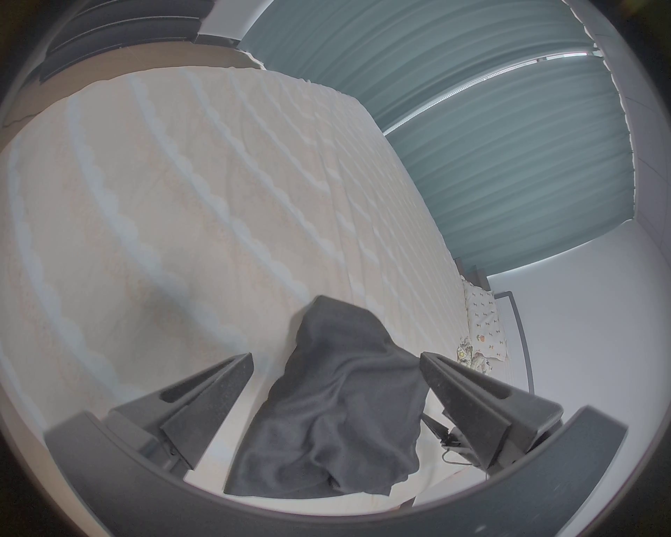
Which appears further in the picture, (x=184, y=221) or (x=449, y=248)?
(x=449, y=248)

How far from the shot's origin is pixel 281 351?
0.145 meters

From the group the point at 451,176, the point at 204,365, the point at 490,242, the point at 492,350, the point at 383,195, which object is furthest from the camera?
the point at 490,242

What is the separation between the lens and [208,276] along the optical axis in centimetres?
12.0

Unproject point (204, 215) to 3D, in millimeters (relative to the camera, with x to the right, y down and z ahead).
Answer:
(-108, -44, 128)

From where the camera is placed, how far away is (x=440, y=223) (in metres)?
1.514

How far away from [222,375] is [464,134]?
168.0 cm

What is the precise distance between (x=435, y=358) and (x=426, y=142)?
61.48 inches

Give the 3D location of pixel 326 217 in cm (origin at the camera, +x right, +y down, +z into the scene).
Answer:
(-1.1, -7.1, 24.6)

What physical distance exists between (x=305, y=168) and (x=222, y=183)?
0.442 ft

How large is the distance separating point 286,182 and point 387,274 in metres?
0.237

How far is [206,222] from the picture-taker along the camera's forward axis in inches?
5.05

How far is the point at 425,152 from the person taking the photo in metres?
1.158

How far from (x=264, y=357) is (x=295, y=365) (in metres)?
0.026

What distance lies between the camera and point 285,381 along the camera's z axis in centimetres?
12.9

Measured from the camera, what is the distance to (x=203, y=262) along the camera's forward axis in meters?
0.120

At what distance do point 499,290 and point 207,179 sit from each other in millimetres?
2246

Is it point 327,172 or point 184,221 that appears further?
point 327,172

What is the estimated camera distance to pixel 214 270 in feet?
0.410

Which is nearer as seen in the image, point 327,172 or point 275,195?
point 275,195

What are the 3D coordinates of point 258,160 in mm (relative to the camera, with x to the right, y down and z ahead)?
(-90, -128, 184)

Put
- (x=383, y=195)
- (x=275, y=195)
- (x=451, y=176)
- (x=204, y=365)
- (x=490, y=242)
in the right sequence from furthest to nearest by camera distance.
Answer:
(x=490, y=242) > (x=451, y=176) > (x=383, y=195) > (x=275, y=195) > (x=204, y=365)

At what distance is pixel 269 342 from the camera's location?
0.463 ft
